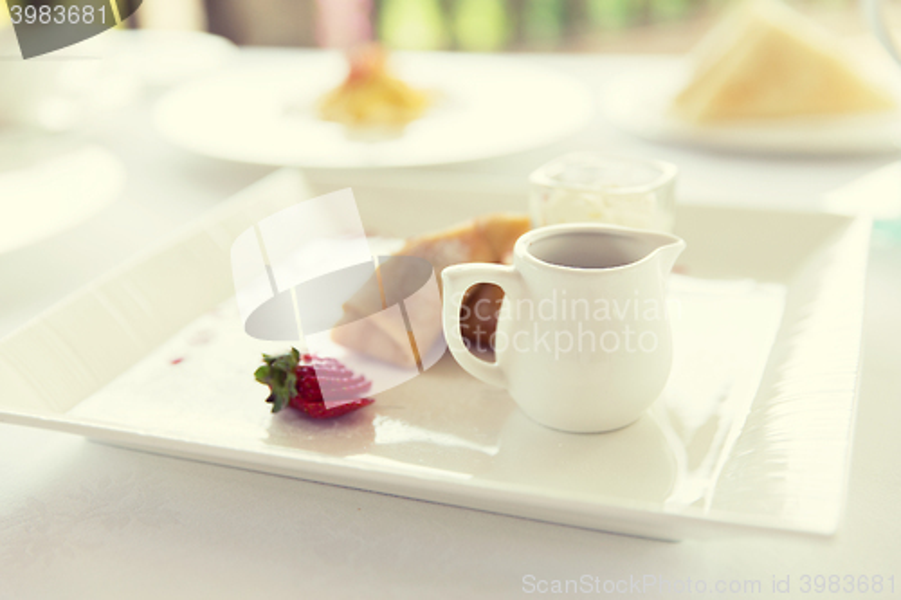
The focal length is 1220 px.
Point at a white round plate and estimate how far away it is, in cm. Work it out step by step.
Location: (440, 136)
Edge pixels: (155, 118), (591, 107)
Span in pixels = √((591 - 155)² + (118 - 107)²) = 436 px
Physical span ≈ 27.4 cm
Depth = focal length × physical span / span in pixels = 1220 × 27.4 / 436 = 76.7 cm
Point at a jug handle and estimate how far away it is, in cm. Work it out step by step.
Location: (455, 307)
Edge pixels: (474, 263), (474, 375)
Span in pixels = 375 - 263 = 112 px
Physical span ≈ 3.8 cm
Depth = focal length × physical span / span in pixels = 1220 × 3.8 / 112 = 41.4 cm
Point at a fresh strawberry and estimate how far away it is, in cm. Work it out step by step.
Location: (312, 384)
Edge pixels: (254, 373), (373, 400)
Span in pixels = √((373 - 254)² + (400 - 373)²) = 122 px
Physical span ≈ 4.2 cm
Depth = focal length × physical span / span in pixels = 1220 × 4.2 / 122 = 42.0 cm
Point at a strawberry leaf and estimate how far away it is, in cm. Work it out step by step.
Location: (280, 377)
Edge pixels: (276, 411), (292, 348)
Span in pixels = √((292 - 276)² + (411 - 348)²) = 65 px
Physical span ≈ 2.3 cm
Depth = focal length × physical span / span in pixels = 1220 × 2.3 / 65 = 43.2 cm
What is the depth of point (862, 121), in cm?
70.1
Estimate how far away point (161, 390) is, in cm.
44.9
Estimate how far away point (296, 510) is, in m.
0.386
